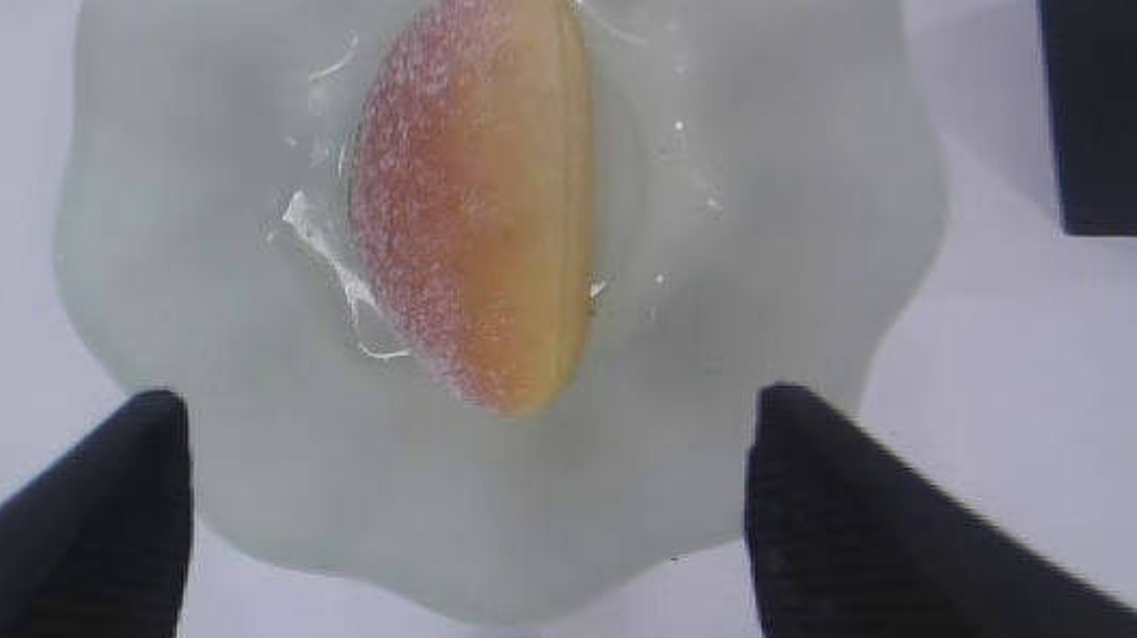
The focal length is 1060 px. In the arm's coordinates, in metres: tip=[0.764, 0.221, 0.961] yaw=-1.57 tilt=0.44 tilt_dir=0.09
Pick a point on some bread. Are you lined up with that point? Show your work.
Bread: at (480, 216)
Going straight down, the gripper lands at: (485, 350)
Gap right in the picture ~ -0.002 m
Gap up in the picture ~ 0.033 m
Picture right, in the arm's axes = (cos(yaw), sin(yaw)) = (cos(-1.57), sin(-1.57)) = (0.001, -1.000)
Picture up, in the arm's axes = (-sin(yaw), cos(yaw)) = (1.000, 0.001)
Move = gap right * picture right + gap up * picture up = -0.002 * (0.001, -1.000) + 0.033 * (1.000, 0.001) = (0.033, 0.002) m
New position = tip + move = (0.764, 0.221) + (0.033, 0.002) = (0.797, 0.223) m
Distance to move = sqrt(0.033**2 + 0.002**2) = 0.033 m
Lined up (within 0.02 m)? 0.033 >= 0.02, so no
